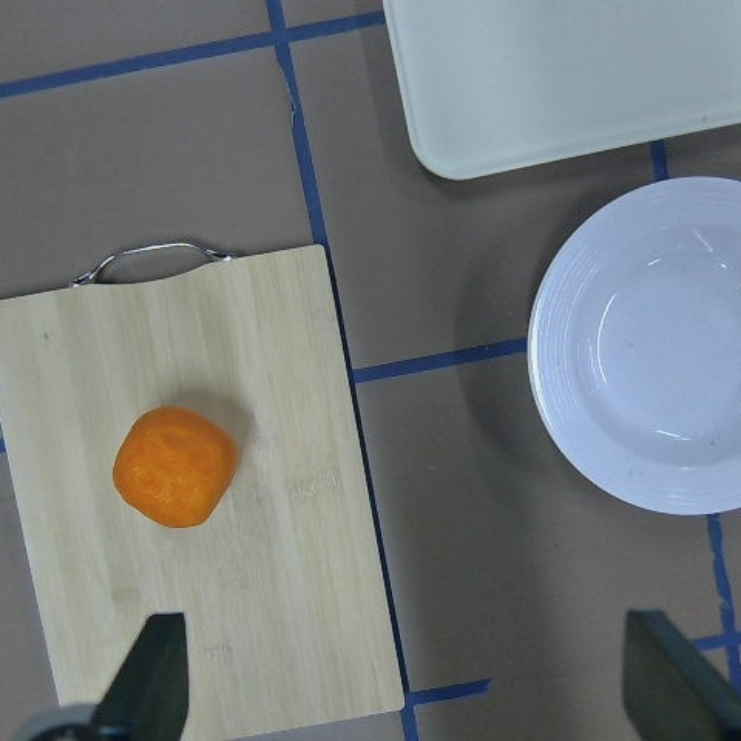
The forward distance from the fingertips along the gripper's pointing direction to the round plate seen at 681,332 is 348 mm.
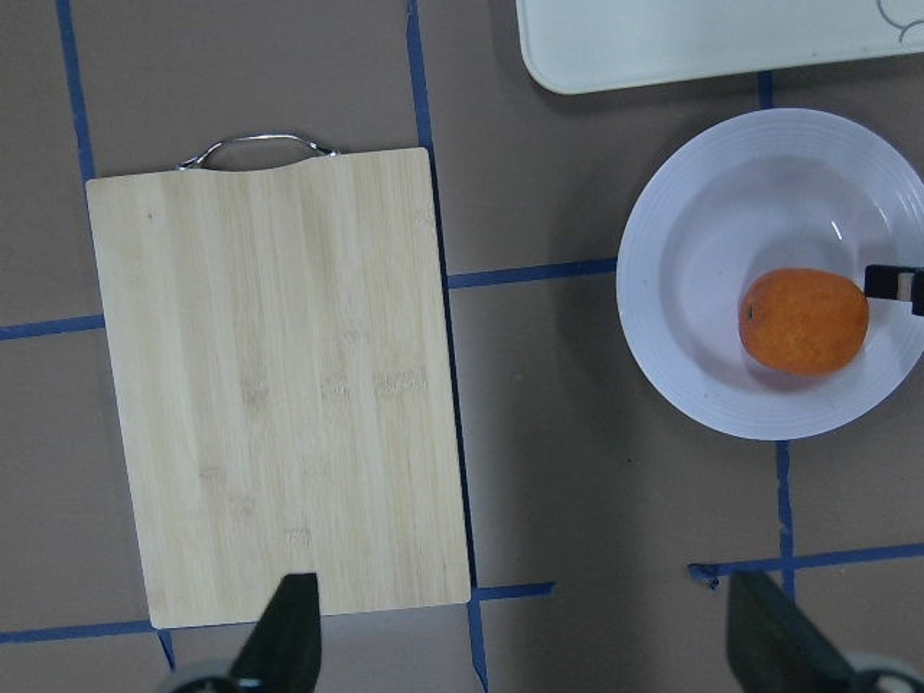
The forward distance from the fingertips along the gripper's pointing direction to the orange seen at 803,318 is 269 mm.
